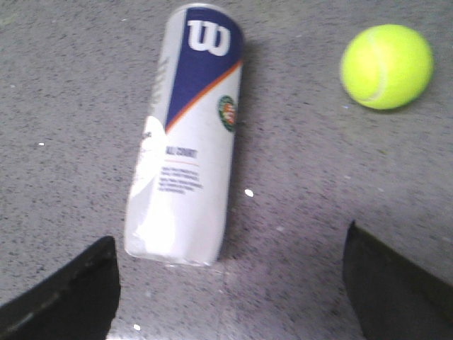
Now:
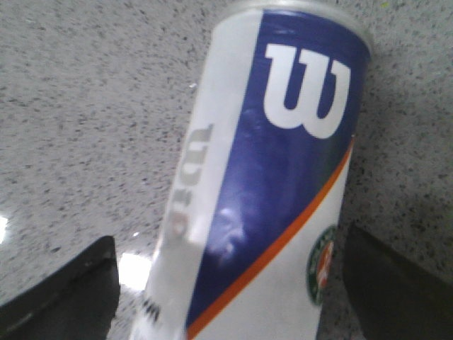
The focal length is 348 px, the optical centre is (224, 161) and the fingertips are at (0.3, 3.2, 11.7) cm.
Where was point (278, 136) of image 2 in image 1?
[196, 53]
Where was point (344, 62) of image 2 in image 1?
[225, 27]
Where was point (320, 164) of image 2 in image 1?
[219, 65]
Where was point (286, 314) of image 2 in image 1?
[209, 122]
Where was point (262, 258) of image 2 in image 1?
[193, 98]
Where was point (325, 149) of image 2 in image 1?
[221, 60]
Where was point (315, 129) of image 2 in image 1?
[214, 51]
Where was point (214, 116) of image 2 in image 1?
[168, 53]
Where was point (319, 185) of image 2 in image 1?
[219, 73]
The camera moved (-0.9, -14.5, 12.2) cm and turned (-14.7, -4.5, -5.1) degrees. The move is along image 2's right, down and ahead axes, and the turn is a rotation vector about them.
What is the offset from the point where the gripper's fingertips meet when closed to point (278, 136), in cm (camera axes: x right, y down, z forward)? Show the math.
Match in image 1: (196, 53)
Lens distortion: small
With the camera's turn undone = (196, 53) rotated by (14.7, 4.5, 5.1) degrees = (237, -57)
Disparity in y = -57 − 136 = -193 px
Pixels from centre = -57 − 161 = -218 px
Depth = (focal length × move down − pixels from centre × move ahead) ÷ disparity = (348 × (-14.5) − (-218) × 12.2) ÷ (-193) = (-5046 − (-2659.6)) ÷ (-193) = -2386.4 ÷ (-193) = 12.4 cm
Right of the camera = (x − centre x) × depth ÷ focal length = (278 − 224) × 12.4 ÷ 348 = 1.9 cm
Down from the camera = (y − centre y) × depth ÷ focal length = (136 − 161) × 12.4 ÷ 348 = -0.9 cm
From the fingertips = (right, down, depth) − fingertips = (1.9, -0.9, 12.4) − (0.3, 3.2, 11.7) = (1.6, -4.1, 0.7) cm
Would closing now pinch that exact spot? no
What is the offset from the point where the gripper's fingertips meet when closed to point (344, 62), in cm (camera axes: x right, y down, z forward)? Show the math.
Match in image 1: (225, 27)
Lens distortion: small
With the camera's turn undone = (225, 27) rotated by (14.7, 4.5, 5.1) degrees = (273, -89)
Disparity in y = -89 − 62 = -151 px
Pixels from centre = -89 − 161 = -250 px
Depth = (focal length × move down − pixels from centre × move ahead) ÷ disparity = (348 × (-14.5) − (-250) × 12.2) ÷ (-151) = (-5046 − (-3050)) ÷ (-151) = -1996 ÷ (-151) = 13.2 cm
Right of the camera = (x − centre x) × depth ÷ focal length = (344 − 224) × 13.2 ÷ 348 = 4.6 cm
Down from the camera = (y − centre y) × depth ÷ focal length = (62 − 161) × 13.2 ÷ 348 = -3.8 cm
From the fingertips = (right, down, depth) − fingertips = (4.6, -3.8, 13.2) − (0.3, 3.2, 11.7) = (4.3, -7.0, 1.5) cm
Would closing now pinch that exact spot? no
